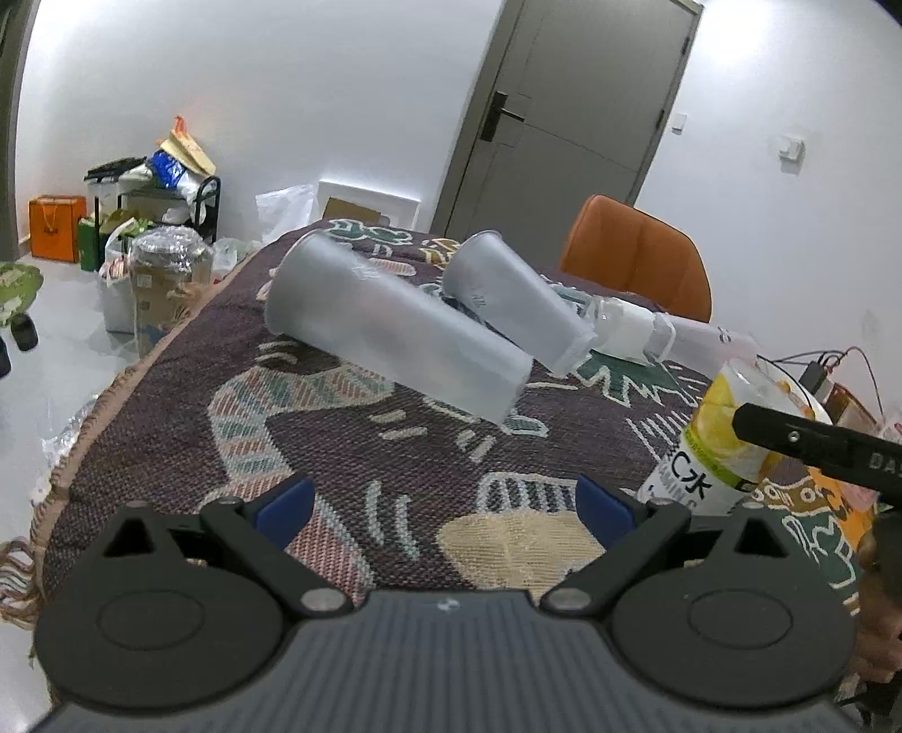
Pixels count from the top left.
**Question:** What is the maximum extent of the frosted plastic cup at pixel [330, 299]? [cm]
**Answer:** 18.0 cm.

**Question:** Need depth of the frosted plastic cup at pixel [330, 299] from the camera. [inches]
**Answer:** 10.6 in.

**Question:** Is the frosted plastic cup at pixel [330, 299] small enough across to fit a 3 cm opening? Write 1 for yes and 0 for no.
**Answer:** 0

